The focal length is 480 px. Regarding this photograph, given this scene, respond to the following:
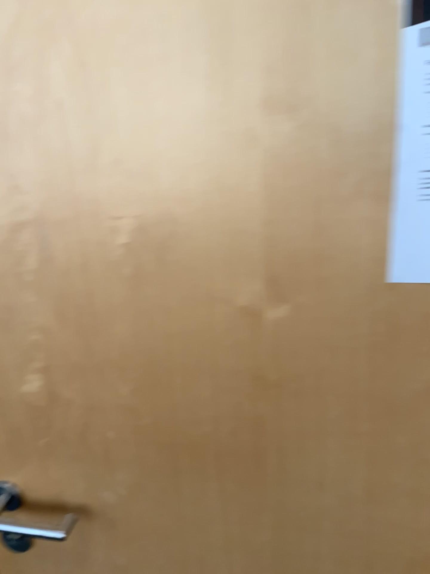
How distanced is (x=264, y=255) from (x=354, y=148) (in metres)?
0.15

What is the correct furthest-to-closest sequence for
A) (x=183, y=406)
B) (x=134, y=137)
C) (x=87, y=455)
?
(x=87, y=455) > (x=183, y=406) > (x=134, y=137)

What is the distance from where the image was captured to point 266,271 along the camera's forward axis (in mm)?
575

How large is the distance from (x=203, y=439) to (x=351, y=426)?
20cm

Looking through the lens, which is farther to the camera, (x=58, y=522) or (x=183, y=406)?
(x=58, y=522)

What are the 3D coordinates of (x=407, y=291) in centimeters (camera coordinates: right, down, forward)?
(22, 1, 55)

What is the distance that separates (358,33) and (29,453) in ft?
2.32

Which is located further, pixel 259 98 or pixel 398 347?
pixel 398 347

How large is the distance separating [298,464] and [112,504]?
0.98 ft

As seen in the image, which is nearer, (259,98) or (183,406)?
(259,98)

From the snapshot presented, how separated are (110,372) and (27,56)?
40cm

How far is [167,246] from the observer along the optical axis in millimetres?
590

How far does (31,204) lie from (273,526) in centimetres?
56

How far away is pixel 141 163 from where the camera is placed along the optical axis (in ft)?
1.84

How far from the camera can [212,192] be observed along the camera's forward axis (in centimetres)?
56

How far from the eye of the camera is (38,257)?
0.62 m

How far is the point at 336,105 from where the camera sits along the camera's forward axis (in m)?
0.50

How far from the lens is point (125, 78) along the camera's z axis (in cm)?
54

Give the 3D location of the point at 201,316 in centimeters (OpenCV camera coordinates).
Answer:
(-2, 4, 61)

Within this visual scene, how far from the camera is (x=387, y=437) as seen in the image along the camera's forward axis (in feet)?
2.02

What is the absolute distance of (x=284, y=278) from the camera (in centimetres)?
57

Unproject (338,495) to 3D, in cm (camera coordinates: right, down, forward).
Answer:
(17, 29, 66)

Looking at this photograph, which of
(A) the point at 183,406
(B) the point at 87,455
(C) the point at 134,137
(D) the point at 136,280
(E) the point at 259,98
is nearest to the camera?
(E) the point at 259,98
